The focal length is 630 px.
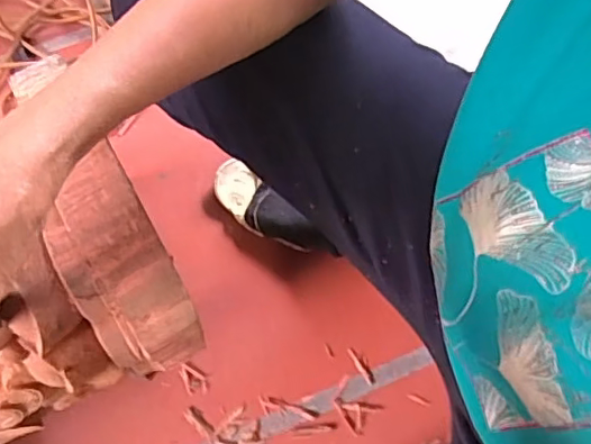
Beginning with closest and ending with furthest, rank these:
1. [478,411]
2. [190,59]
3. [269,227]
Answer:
[190,59] → [478,411] → [269,227]

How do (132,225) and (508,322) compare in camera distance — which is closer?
(508,322)

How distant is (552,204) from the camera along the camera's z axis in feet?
0.97

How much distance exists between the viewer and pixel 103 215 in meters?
0.41

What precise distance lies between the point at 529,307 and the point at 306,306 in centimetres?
38.5

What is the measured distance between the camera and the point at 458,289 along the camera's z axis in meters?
0.37

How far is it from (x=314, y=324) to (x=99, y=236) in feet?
1.11

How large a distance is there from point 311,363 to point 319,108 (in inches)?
13.23

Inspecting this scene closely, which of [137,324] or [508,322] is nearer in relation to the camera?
[508,322]

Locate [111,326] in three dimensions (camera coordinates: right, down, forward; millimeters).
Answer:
(-126, 70, 430)

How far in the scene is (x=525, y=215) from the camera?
30.6 centimetres

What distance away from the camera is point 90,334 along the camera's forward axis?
1.432 feet

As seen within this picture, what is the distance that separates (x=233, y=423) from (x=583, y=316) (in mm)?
434

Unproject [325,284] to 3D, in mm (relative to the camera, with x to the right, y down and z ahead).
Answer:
(29, 65, 707)

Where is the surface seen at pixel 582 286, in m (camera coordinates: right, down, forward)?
(0.128, 0.027, 0.307)

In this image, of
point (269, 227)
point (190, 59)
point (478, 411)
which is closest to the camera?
point (190, 59)

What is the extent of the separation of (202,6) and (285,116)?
0.12m

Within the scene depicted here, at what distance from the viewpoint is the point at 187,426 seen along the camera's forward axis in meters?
0.65

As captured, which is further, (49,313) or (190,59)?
(49,313)

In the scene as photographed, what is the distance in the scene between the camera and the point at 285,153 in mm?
434

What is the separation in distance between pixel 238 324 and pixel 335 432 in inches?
5.52

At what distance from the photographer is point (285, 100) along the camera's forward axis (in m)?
0.42

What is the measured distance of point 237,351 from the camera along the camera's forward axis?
0.67 metres
